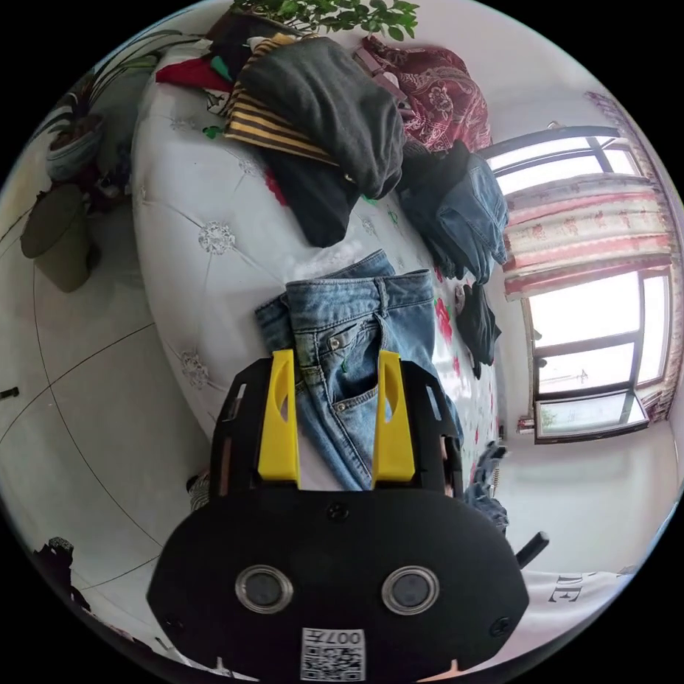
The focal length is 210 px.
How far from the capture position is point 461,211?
0.40 meters

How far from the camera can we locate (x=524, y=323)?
138.4 cm

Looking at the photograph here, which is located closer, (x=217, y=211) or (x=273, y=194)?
(x=217, y=211)

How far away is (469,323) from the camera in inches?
25.61

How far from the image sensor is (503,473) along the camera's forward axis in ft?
4.92

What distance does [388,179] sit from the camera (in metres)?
0.28

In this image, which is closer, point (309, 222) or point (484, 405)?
point (309, 222)

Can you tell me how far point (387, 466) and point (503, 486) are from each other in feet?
8.26

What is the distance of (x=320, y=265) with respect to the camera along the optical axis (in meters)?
0.25

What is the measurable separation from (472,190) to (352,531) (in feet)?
2.08

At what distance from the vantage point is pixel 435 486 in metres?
0.06

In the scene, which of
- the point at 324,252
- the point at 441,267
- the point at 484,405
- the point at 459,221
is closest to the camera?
the point at 324,252

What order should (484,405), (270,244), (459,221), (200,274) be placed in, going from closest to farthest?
(200,274), (270,244), (459,221), (484,405)

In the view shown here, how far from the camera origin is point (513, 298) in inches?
54.10

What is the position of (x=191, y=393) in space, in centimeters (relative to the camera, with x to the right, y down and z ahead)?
(-13.0, 4.3, 14.7)

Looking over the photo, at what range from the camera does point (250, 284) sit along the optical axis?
0.590 feet

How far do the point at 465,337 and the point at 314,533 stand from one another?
0.81 metres

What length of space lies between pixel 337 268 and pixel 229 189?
0.17 m

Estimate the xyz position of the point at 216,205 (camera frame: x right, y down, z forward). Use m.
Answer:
(-0.126, -0.139, 0.159)

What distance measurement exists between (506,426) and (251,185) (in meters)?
2.74

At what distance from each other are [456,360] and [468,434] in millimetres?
317

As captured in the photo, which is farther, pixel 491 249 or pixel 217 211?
pixel 491 249

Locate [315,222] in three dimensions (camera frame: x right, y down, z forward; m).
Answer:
(-0.033, -0.148, 0.233)
